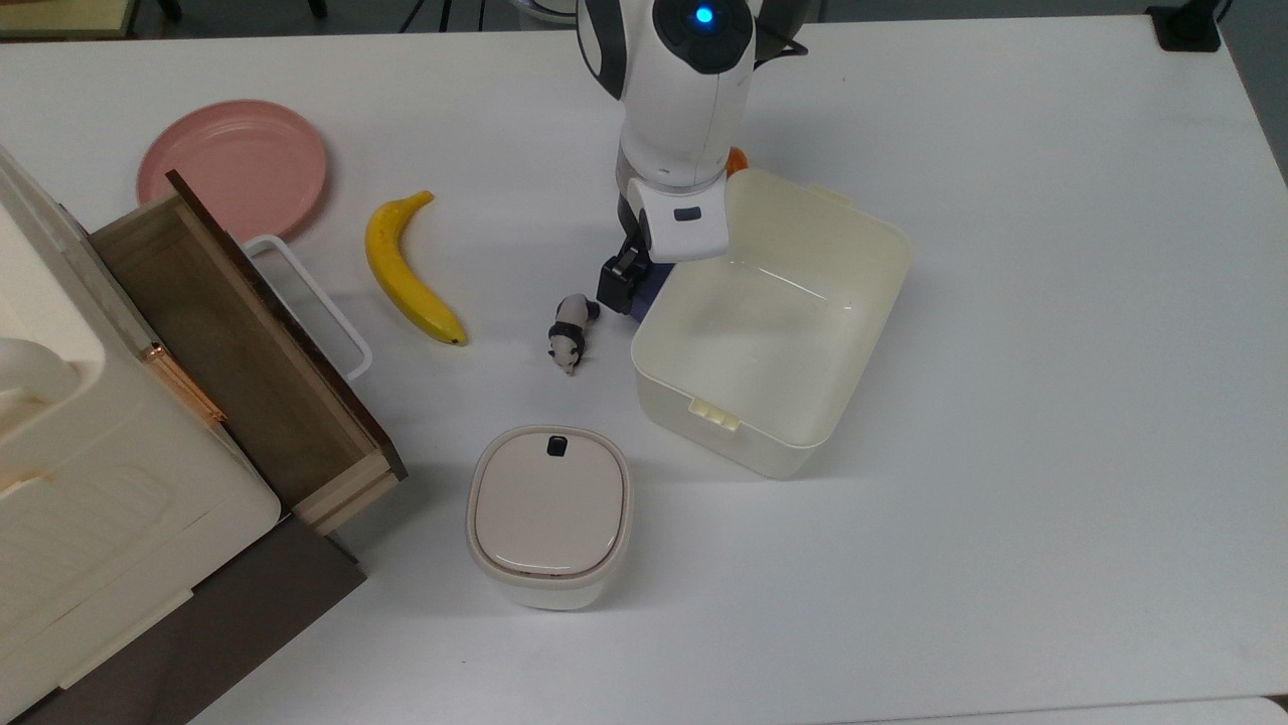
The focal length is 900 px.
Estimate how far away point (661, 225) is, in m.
0.696
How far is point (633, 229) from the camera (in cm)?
77.3
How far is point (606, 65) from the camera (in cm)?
65.8
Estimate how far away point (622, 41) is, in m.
0.639
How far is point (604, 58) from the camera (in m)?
0.655
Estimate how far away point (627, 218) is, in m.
0.768
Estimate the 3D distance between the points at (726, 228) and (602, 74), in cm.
15.0
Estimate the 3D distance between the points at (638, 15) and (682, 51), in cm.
5.3
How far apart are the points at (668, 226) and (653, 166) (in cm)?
4.7
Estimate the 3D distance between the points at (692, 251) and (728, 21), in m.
0.176
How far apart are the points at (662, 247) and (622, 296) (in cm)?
12.3
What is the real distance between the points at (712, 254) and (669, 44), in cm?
17.7
